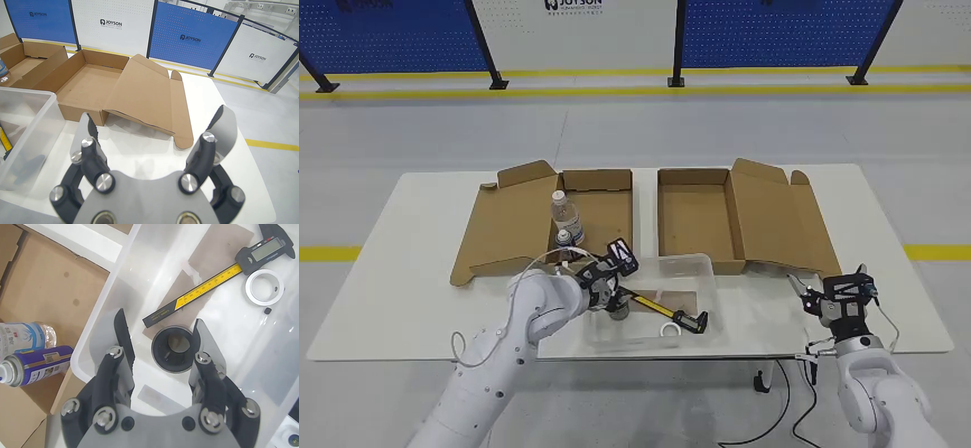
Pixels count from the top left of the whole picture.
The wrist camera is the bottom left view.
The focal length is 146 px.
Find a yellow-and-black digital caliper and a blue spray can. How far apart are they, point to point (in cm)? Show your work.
Yellow-and-black digital caliper: at (209, 283), depth ≈ 20.6 cm
Blue spray can: at (33, 362), depth ≈ 18.3 cm
Difference across the image ≈ 26.0 cm
Depth difference = 20.6 - 18.3 = 2.3 cm
Straight-line distance = √(difference across the image² + depth difference²) = √(26.0² + 2.3²) = 26.1 cm
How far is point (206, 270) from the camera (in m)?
0.214
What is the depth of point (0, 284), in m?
0.301
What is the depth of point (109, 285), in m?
0.145
